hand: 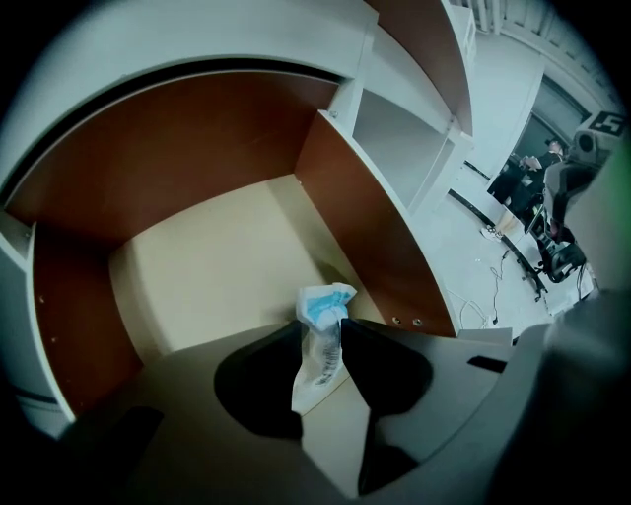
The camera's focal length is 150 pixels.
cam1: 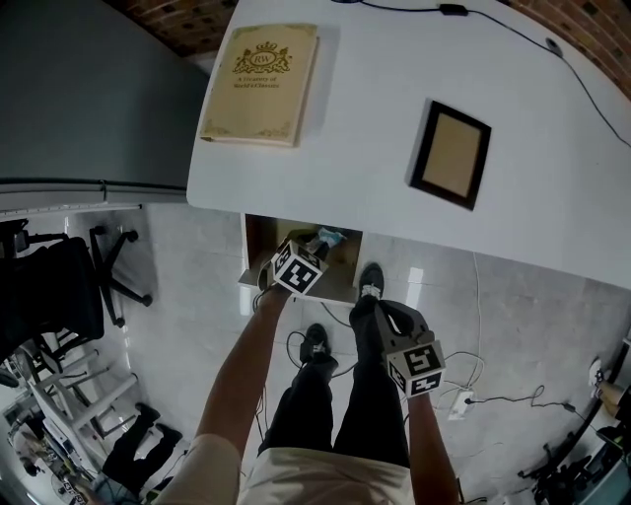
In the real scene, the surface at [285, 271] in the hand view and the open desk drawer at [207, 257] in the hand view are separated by nine centimetres, point to point.
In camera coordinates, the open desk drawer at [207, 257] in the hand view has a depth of thirteen centimetres.
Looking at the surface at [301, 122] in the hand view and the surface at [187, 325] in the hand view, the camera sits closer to the surface at [187, 325] in the hand view.
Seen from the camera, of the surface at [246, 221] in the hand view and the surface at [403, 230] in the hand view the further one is the surface at [246, 221] in the hand view.
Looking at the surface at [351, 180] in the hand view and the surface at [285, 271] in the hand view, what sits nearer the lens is the surface at [351, 180] in the hand view.
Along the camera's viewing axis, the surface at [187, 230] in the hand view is thirteen centimetres out.
